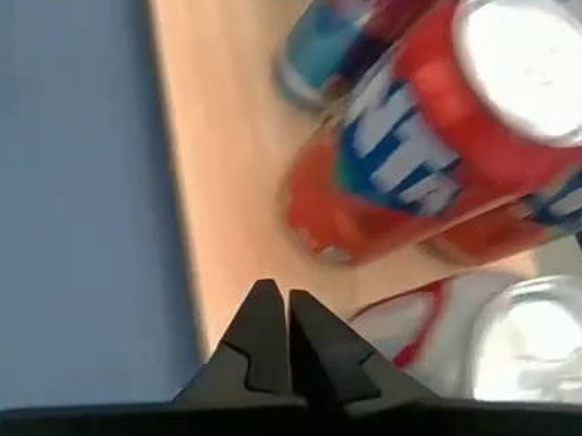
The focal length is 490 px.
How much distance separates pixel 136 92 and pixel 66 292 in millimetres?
123

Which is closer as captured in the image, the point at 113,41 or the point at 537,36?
the point at 537,36

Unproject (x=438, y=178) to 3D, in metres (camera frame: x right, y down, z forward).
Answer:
(0.044, -0.012, 0.152)

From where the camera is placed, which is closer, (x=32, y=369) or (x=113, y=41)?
(x=32, y=369)

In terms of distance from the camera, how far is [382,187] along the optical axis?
0.168m

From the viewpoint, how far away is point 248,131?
0.248 m

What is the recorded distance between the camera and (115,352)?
0.227 m

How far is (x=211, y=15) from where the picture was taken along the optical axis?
264 millimetres

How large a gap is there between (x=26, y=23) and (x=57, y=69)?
0.112 ft

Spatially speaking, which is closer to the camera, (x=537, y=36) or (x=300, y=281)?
(x=537, y=36)

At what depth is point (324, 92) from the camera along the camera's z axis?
248mm

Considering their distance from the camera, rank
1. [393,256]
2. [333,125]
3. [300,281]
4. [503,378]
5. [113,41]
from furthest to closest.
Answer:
[113,41] > [393,256] > [300,281] > [333,125] > [503,378]

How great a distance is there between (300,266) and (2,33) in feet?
0.684

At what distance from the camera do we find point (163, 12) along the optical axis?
25.3 cm

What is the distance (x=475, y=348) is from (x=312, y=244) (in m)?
0.125

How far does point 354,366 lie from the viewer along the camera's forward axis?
70 millimetres

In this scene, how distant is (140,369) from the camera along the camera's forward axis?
0.229m

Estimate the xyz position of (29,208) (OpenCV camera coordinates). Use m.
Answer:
(-0.131, -0.005, 0.233)

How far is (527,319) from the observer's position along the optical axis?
0.366ft

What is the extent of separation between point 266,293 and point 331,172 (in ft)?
0.327

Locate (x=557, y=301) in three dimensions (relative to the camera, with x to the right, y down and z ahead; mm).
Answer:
(60, 19, 117)

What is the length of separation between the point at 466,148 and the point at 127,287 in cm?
17.3

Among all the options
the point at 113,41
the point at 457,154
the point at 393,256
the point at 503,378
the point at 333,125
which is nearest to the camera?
the point at 503,378
